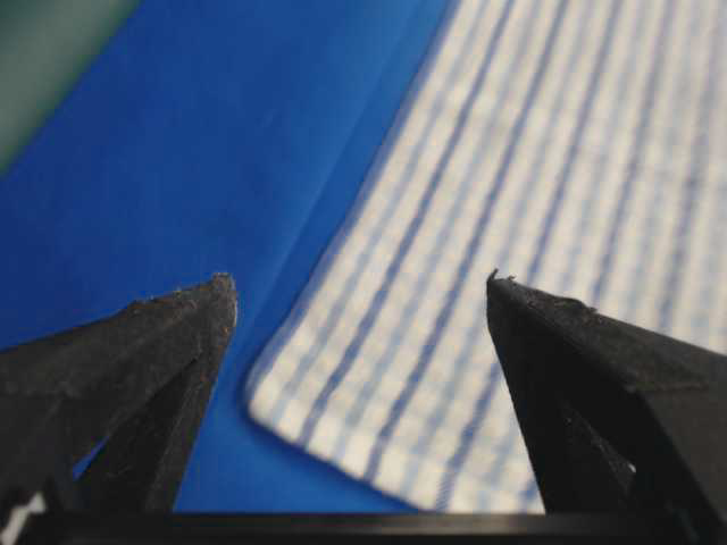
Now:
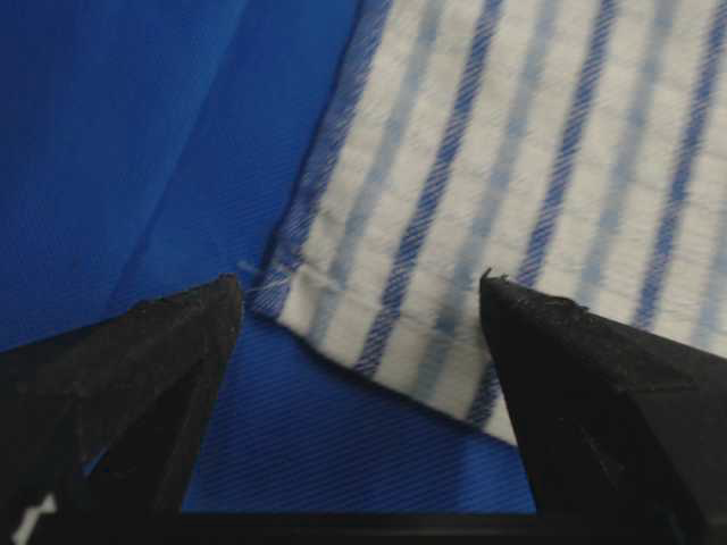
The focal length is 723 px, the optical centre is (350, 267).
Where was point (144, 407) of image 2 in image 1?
on the gripper
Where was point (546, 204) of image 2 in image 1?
[447, 389]
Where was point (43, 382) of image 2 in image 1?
on the gripper
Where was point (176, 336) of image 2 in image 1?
on the gripper
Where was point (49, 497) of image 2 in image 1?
on the gripper
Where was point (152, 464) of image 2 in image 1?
on the gripper
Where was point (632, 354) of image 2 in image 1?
on the gripper
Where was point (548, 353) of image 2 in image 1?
on the gripper
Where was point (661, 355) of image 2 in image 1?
on the gripper
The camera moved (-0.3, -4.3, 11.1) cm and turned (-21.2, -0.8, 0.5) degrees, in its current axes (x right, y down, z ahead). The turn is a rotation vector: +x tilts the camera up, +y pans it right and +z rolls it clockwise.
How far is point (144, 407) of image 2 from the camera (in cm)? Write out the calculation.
Same point in image 1: it moves with the camera, so can't triangulate
Depth ≈ 11.2 cm
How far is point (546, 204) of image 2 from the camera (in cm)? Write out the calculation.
Same point in image 1: (447, 389)
Lens distortion: small
Without the rotation = (447, 389) rotated by (21.2, 0.8, -0.5) degrees = (458, 117)
Parallax in x = 458 − 546 = -88 px
Pixels from centre = 458 − 350 = 108 px
Depth = (focal length × move right − pixels from centre × move ahead) ÷ parallax = (723 × (-0.3) − 108 × 11.1) ÷ (-88) = (-216.9 − 1198.8) ÷ (-88) = -1415.7 ÷ (-88) = 16.1 cm
